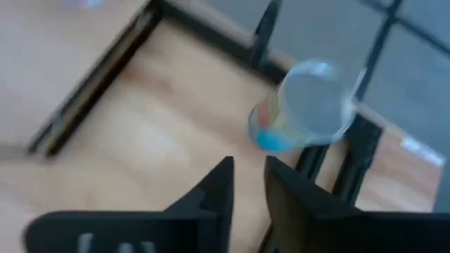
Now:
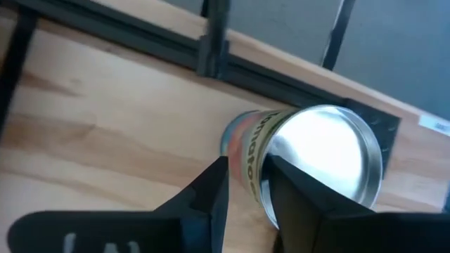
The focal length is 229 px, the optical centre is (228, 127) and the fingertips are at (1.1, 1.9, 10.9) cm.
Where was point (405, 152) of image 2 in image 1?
[392, 163]
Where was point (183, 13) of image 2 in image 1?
[244, 33]
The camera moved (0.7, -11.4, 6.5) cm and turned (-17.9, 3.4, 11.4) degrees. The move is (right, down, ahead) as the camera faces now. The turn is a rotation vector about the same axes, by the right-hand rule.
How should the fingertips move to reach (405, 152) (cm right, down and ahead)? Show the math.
In image 1: (392, 163)
Lens distortion: small
Without the rotation = (392, 163) rotated by (17.9, -3.4, -11.4) degrees = (372, 60)
Disparity in y = 60 - 152 = -92 px
Pixels from centre = 60 - 127 = -67 px
Depth = (focal length · move down - pixels from centre · move ahead) / disparity = (229 · (-11.4) - (-67) · 6.5) / (-92) = (-2610.6 - (-435.5)) / (-92) = -2175.1 / (-92) = 23.6 cm
Right of the camera ≈ 18.5 cm
Down from the camera ≈ 2.6 cm
From the fingertips = (right, down, depth) - fingertips = (18.5, 2.6, 23.6) - (1.1, 1.9, 10.9) = (17.4, 0.7, 12.7) cm
Would the fingertips close on that exact spot? no
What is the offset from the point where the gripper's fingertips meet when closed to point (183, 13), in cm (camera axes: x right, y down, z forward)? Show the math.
In image 1: (244, 33)
Lens distortion: small
Without the rotation = (244, 33) rotated by (17.9, -3.4, -11.4) degrees = (201, -66)
Disparity in y = -66 - 13 = -79 px
Pixels from centre = -66 - 127 = -193 px
Depth = (focal length · move down - pixels from centre · move ahead) / disparity = (229 · (-11.4) - (-193) · 6.5) / (-79) = (-2610.6 - (-1254.5)) / (-79) = -1356.1 / (-79) = 17.2 cm
Right of the camera = (x - centre x) · depth / focal length = (183 - 228) · 17.2 / 229 = -3.4 cm
Down from the camera = (y - centre y) · depth / focal length = (13 - 127) · 17.2 / 229 = -8.6 cm
From the fingertips = (right, down, depth) - fingertips = (-3.4, -8.6, 17.2) - (1.1, 1.9, 10.9) = (-4.5, -10.5, 6.3) cm
Would the fingertips close on that exact spot? no
